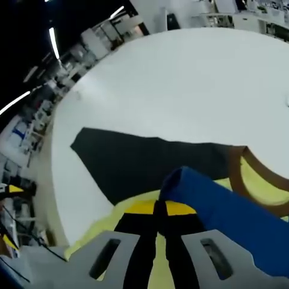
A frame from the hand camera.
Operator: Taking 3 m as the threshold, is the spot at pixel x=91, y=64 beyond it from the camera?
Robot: yes
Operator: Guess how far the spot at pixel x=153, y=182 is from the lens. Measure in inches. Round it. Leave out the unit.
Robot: 8
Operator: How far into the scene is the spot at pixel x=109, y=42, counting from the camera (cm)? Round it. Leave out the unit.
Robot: 426
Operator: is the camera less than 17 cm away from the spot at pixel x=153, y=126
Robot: no
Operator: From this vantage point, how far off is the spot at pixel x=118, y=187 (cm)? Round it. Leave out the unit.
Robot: 22
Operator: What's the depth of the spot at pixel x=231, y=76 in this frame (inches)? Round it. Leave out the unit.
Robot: 9
